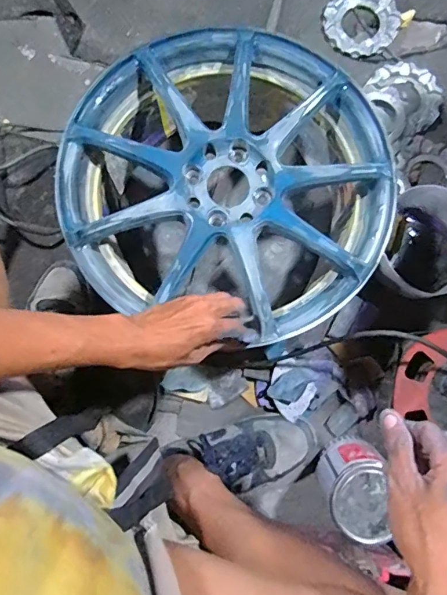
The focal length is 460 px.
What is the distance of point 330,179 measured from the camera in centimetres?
59.9

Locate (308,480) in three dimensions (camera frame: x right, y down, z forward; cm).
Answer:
(13.2, 28.4, 73.3)

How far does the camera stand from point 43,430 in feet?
1.457

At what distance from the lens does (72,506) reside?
340 millimetres

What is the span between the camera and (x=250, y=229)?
59.1 centimetres

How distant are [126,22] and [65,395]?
2.259ft

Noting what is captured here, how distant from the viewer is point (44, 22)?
33.37 inches

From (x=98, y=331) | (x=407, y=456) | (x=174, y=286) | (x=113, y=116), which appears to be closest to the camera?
(x=407, y=456)

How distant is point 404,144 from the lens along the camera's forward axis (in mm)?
787

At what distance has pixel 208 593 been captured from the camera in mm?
437

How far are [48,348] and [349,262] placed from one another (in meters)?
0.363

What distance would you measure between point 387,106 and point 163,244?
18.38 inches

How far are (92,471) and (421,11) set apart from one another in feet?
3.087

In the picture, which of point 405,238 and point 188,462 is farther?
point 405,238

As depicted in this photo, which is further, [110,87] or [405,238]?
[405,238]

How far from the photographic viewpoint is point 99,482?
0.442 m

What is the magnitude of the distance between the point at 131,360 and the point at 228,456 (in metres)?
0.281

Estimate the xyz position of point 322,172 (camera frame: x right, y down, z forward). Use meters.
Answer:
(0.130, -0.164, 0.597)

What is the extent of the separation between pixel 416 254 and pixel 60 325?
583mm

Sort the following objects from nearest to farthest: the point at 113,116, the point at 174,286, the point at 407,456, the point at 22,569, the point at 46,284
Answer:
the point at 22,569 < the point at 407,456 < the point at 174,286 < the point at 113,116 < the point at 46,284

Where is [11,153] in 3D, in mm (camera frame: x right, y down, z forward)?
(-370, -252, 807)

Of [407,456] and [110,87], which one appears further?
[110,87]

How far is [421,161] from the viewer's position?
788 millimetres
